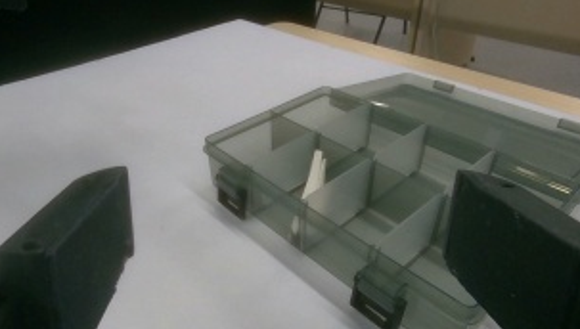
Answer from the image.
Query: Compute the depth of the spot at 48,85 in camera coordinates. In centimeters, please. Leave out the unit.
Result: 46.3
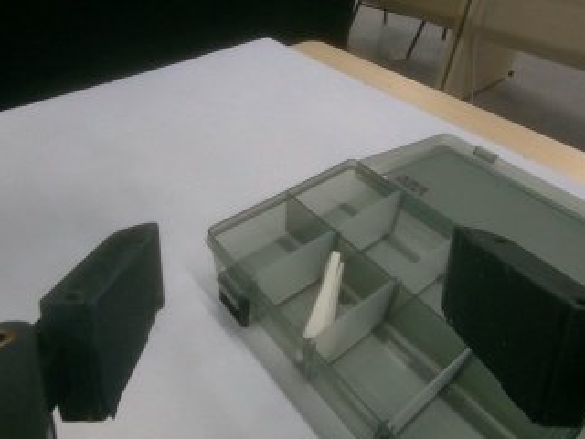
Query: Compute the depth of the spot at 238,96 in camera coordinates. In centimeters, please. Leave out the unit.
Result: 45.6
